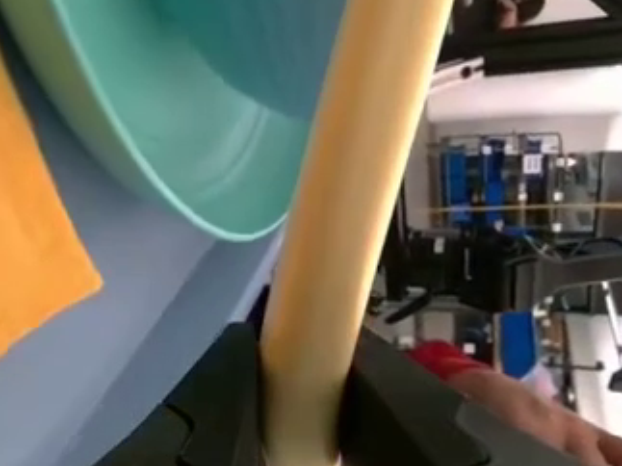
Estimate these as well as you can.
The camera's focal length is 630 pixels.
I need the actual distance from the point at (347, 268) to the point at (528, 160), not the on-screen one. In centimetres, please.

505.6 centimeters

the depth at the point at (207, 322)? In centimetres, please.

22.7 centimeters

distance camera the point at (374, 222)
In centimetres, please.

8.2 centimeters

What's the range from the camera to the point at (542, 258)? In centimetres, please.

69.0 centimeters

does the camera sit more than 240 centimeters from the point at (528, 160)
Yes or no?

Yes

